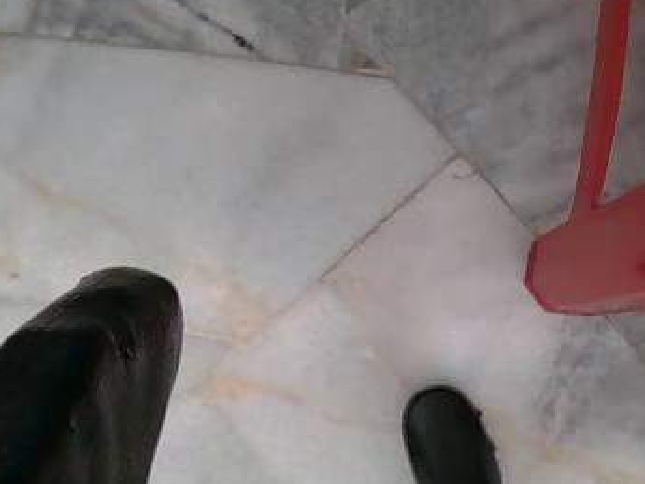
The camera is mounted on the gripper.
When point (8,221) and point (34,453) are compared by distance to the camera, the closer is point (34,453).
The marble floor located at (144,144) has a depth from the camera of 69.8 cm.
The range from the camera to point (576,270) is 54.7 cm.
